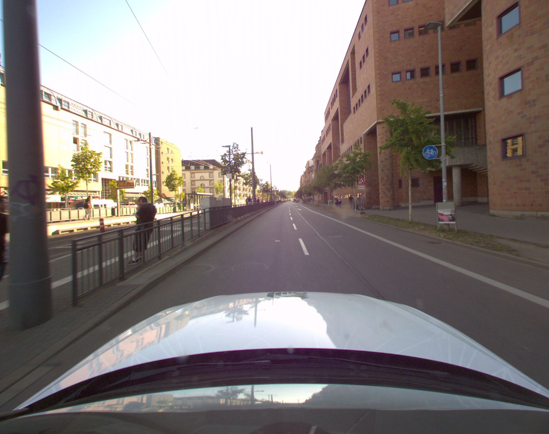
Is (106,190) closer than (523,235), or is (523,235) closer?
(523,235)

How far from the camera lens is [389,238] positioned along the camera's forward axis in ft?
31.5

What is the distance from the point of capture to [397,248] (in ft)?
24.8

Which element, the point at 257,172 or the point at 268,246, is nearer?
the point at 268,246

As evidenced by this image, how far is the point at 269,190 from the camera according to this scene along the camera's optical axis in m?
51.6

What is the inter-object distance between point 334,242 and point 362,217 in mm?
11711

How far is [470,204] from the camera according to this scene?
2061 cm

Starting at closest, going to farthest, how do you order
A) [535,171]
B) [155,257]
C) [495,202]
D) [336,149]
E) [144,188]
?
[155,257]
[535,171]
[495,202]
[336,149]
[144,188]

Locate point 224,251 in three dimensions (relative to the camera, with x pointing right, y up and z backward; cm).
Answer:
(-150, -102, -770)

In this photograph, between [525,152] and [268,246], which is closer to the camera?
[268,246]

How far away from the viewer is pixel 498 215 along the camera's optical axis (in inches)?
531

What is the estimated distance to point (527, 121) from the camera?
11458mm

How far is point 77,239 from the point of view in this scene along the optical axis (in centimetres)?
376

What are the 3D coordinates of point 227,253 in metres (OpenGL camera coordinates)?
(-1.38, -1.04, -7.43)

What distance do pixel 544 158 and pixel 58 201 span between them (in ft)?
175

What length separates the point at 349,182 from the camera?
22497 mm

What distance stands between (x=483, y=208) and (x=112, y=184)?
50608mm

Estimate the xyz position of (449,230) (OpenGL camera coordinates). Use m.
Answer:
(7.32, -0.53, -10.16)

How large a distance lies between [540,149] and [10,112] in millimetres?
18000

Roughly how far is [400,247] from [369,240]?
1368 mm

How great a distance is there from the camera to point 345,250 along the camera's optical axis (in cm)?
753

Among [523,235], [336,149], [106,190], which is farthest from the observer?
[106,190]

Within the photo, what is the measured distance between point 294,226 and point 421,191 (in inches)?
708
